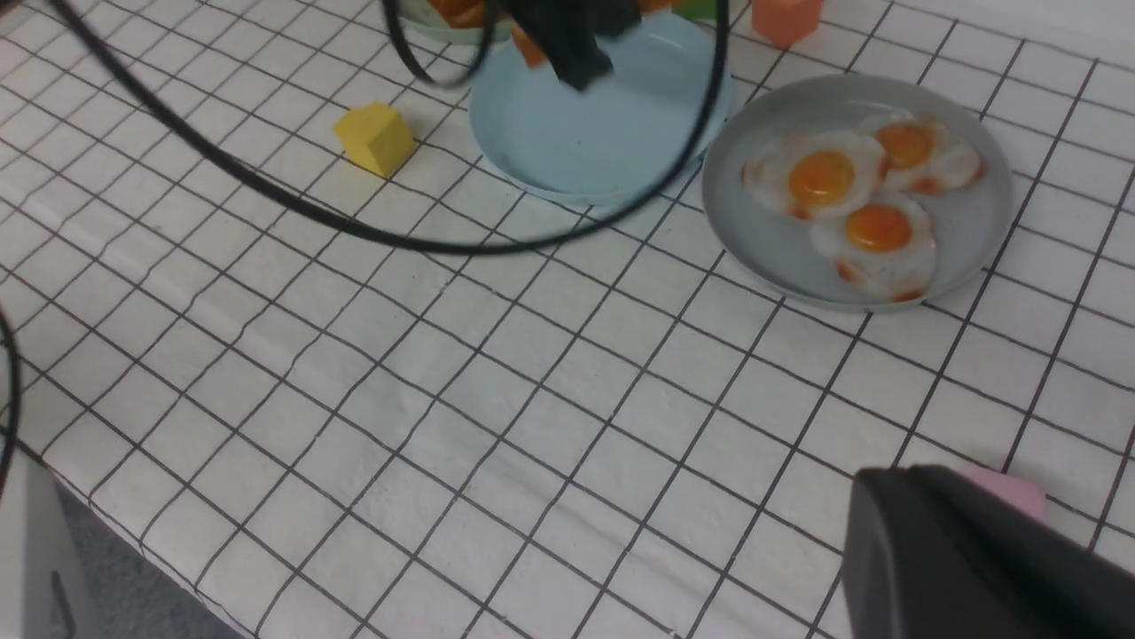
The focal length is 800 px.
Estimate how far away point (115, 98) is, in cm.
67.4
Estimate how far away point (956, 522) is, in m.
0.09
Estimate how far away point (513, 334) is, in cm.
50.1
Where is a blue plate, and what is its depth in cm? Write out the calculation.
Pixel: (585, 145)
Edges: (476, 139), (703, 96)
Apparent size = sqrt((703 - 476)**2 + (139 - 96)**2) = 231 px
Real size ~ 16.5 cm
Distance from the camera = focal length * real size / apparent size = 800 * 16.5 / 231 = 57.1 cm
